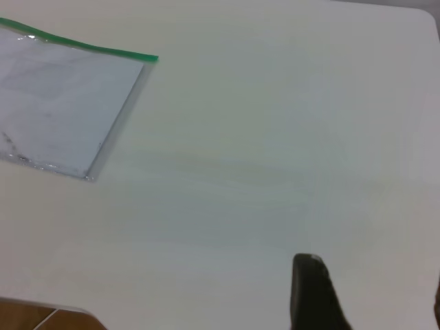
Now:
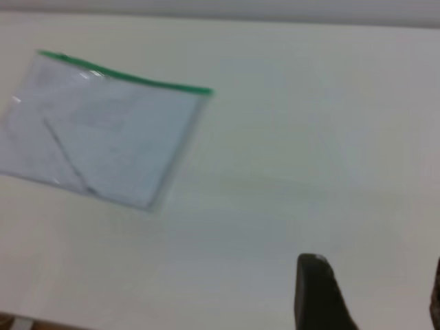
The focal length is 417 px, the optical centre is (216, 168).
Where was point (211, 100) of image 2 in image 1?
[157, 67]
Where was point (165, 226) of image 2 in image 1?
[102, 196]
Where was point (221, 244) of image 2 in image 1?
[161, 214]
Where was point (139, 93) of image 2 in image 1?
[78, 58]
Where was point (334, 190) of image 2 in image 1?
[275, 162]
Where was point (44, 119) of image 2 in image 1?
out of view
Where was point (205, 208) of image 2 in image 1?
[145, 179]
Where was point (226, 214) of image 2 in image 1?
[167, 185]
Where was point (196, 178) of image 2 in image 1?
[137, 148]
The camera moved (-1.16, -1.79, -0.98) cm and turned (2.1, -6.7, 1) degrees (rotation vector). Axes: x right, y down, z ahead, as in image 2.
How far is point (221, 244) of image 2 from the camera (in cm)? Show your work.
Same point in image 1: (161, 214)
Lens distortion: small
With the camera's turn undone = (161, 214) rotated by (-2.1, 6.7, -1) degrees = (211, 230)
Disparity in y = 230 - 244 = -14 px
Pixels from centre = 230 - 168 = 62 px
Depth = (focal length * move down - pixels from centre * move ahead) / disparity = (417 * (-1.79) - 62 * (-0.98)) / (-14) = (-746.43 - (-60.76)) / (-14) = -685.67 / (-14) = 49.0 cm
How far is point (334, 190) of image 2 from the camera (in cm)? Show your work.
Same point in image 1: (275, 162)
Lens distortion: small
With the camera's turn undone = (275, 162) rotated by (-2.1, 6.7, -1) degrees = (326, 176)
Disparity in y = 176 - 190 = -14 px
Pixels from centre = 176 - 168 = 8 px
Depth = (focal length * move down - pixels from centre * move ahead) / disparity = (417 * (-1.79) - 8 * (-0.98)) / (-14) = (-746.43 - (-7.84)) / (-14) = -738.59 / (-14) = 52.8 cm
